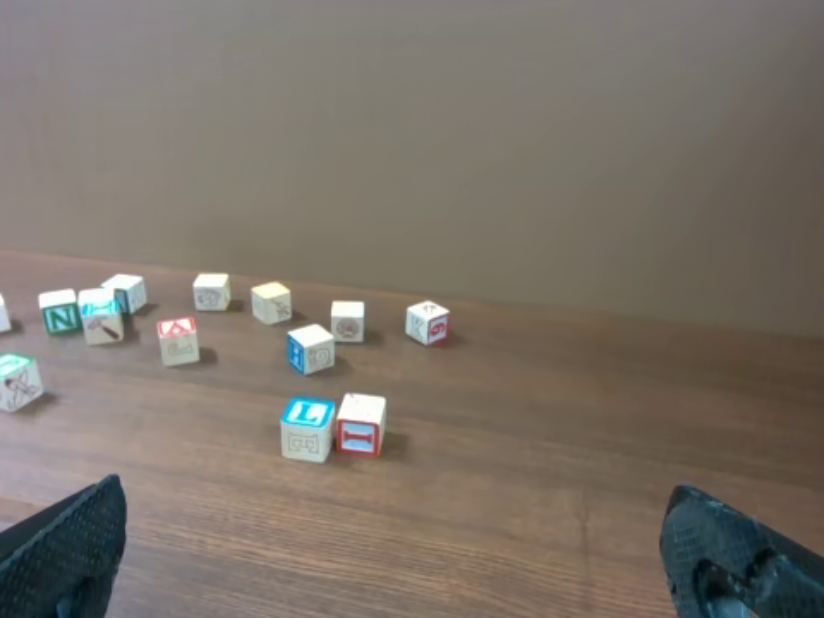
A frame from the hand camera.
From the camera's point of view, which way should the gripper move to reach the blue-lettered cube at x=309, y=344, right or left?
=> left
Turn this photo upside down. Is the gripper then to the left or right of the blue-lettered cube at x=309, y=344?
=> left
